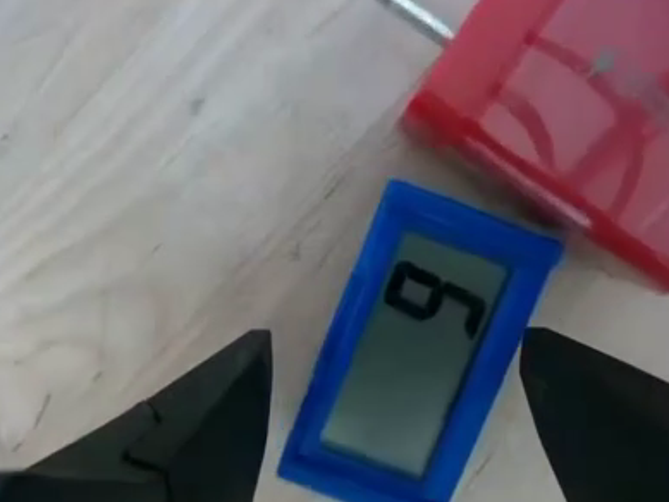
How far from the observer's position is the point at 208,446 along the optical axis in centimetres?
7.1

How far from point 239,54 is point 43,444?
102 millimetres

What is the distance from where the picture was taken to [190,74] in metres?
0.122

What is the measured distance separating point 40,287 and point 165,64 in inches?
2.30

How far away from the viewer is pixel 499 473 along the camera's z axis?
12.7 cm

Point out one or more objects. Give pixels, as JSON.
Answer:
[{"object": "grey number display", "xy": [417, 356]}, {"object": "red plug block", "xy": [621, 98]}]

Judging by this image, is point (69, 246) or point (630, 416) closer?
point (630, 416)

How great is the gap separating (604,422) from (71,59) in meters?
0.125

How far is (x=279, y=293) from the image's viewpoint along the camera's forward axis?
12.6 centimetres

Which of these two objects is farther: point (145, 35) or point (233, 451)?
point (145, 35)

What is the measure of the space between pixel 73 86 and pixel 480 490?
0.130m

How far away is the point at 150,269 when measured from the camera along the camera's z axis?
12.7 cm

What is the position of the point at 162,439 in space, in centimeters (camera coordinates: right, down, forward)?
(-2.0, 2.2, 6.5)

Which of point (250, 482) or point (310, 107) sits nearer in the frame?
point (250, 482)

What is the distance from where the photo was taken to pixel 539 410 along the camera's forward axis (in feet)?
0.320

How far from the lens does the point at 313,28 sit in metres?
0.120

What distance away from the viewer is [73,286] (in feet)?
0.420

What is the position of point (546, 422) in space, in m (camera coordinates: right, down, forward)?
(0.037, 0.030, 0.095)
